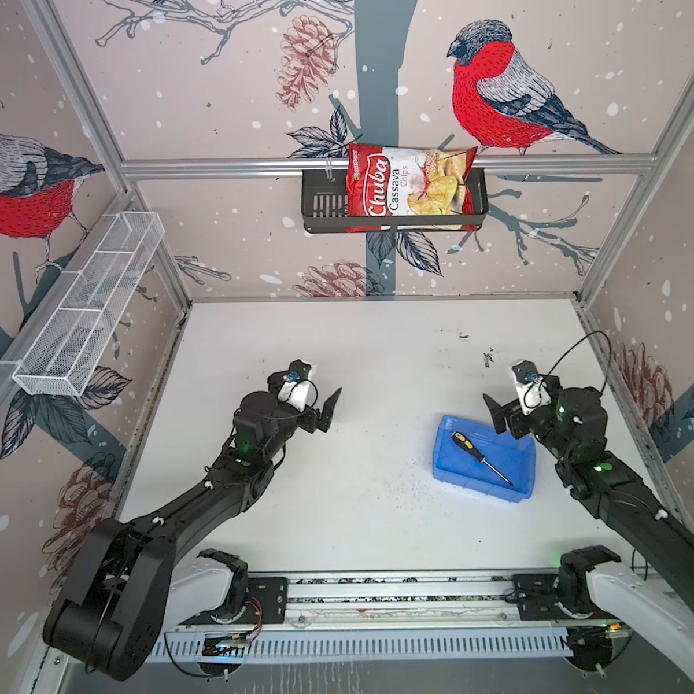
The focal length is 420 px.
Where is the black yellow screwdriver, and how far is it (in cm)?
(465, 442), 91.9 cm
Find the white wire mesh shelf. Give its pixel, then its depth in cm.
(82, 324), 76.3 cm
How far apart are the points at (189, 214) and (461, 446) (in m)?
0.869
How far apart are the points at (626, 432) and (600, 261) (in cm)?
47.0
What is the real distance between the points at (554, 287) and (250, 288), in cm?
90.5
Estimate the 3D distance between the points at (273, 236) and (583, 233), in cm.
81.8
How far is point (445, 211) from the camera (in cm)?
89.6
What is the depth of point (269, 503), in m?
0.868
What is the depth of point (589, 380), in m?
1.056
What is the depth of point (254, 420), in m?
0.635
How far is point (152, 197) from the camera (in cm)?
102.1
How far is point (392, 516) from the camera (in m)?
0.851
